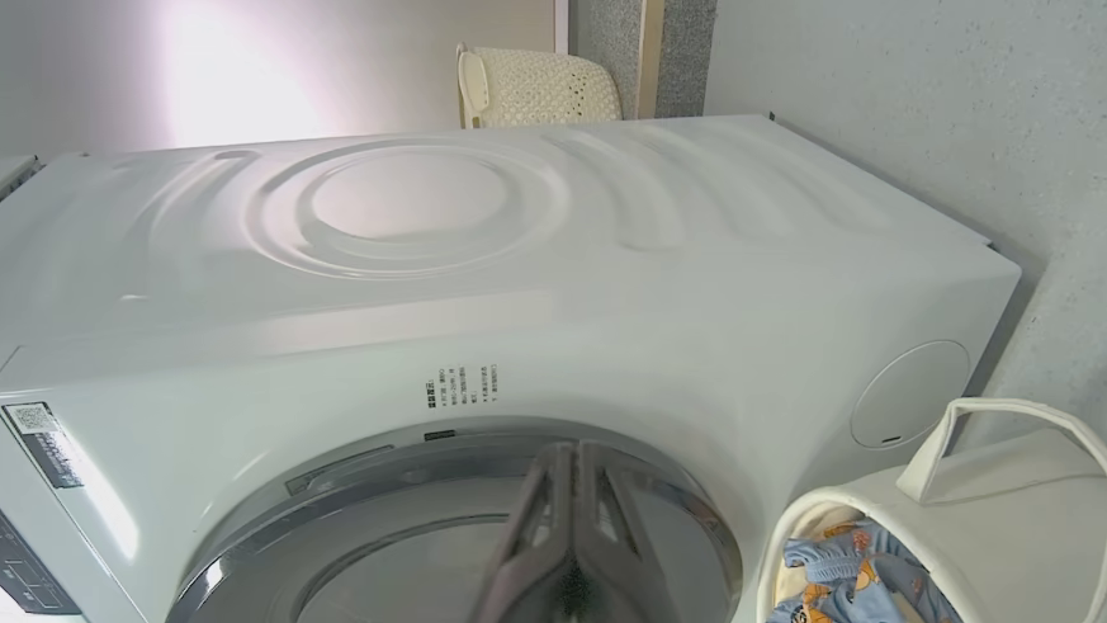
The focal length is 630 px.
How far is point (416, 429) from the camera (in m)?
0.414
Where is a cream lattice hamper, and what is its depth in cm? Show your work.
Pixel: (537, 88)
Edges: (458, 87), (614, 81)
Apparent size = √((614 - 458)² + (87 - 81)²) = 156 px
Physical size ≈ 25.2 cm
Depth = focal length · physical size / apparent size = 630 · 25.2 / 156 = 101.8 cm
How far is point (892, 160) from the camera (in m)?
0.637
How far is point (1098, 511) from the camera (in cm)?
39.4
